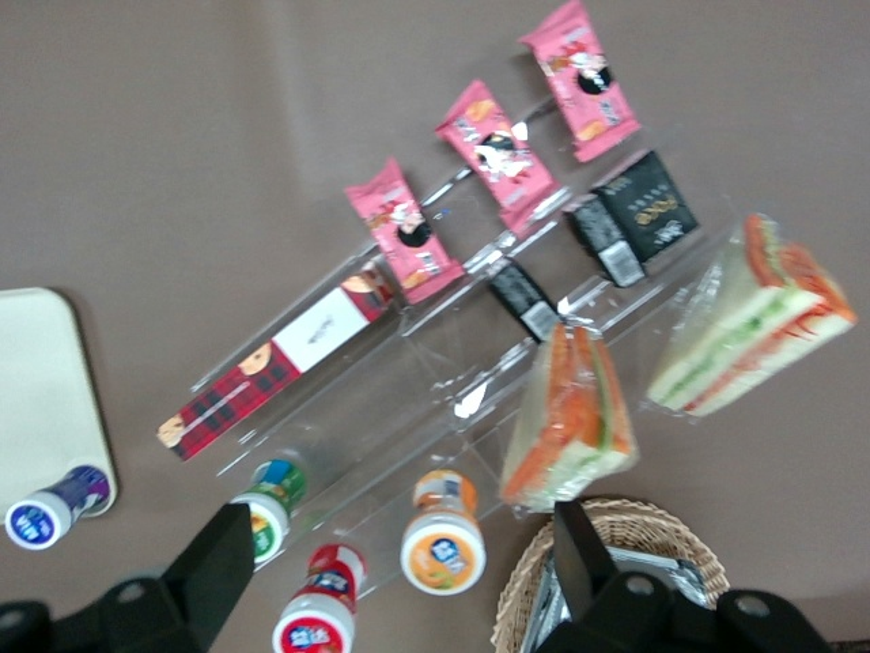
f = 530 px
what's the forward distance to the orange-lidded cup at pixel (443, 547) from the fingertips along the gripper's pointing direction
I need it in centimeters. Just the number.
17.7
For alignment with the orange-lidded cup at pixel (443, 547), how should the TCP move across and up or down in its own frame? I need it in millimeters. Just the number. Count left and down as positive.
(-11, 116)
